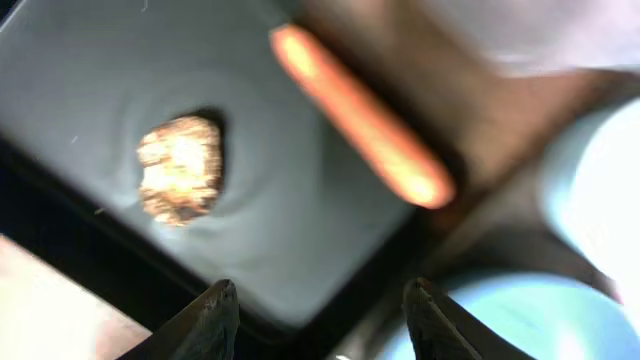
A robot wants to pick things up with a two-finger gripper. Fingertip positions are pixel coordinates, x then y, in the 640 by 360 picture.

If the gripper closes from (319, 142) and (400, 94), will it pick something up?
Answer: Yes

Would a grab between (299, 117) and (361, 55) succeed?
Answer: Yes

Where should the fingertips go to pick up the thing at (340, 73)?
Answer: [[330, 144], [385, 91]]

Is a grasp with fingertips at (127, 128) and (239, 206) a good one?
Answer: Yes

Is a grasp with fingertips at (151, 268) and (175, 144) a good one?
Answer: No

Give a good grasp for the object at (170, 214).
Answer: [[127, 167], [239, 173]]

